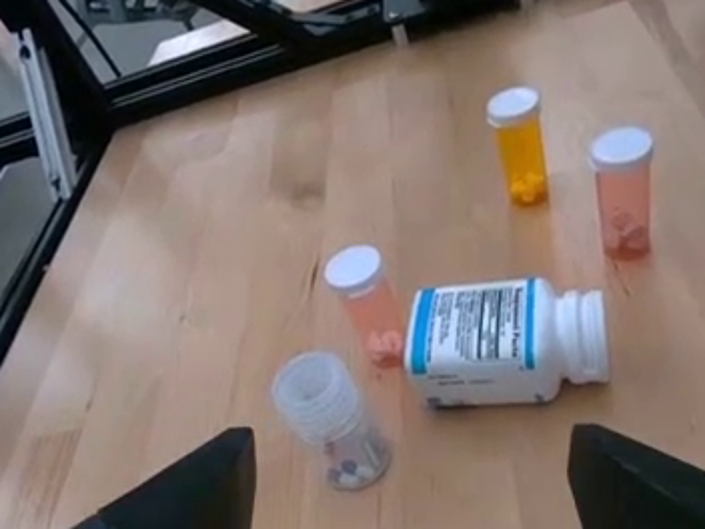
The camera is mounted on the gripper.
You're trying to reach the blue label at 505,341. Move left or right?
right
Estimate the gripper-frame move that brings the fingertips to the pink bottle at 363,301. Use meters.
left: 0.010m, down: 0.027m, forward: 0.185m
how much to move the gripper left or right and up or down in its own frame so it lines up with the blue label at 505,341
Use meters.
right: 0.048m, down: 0.035m
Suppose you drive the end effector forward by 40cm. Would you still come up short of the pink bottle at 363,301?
no
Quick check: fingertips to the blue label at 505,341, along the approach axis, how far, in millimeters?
155mm
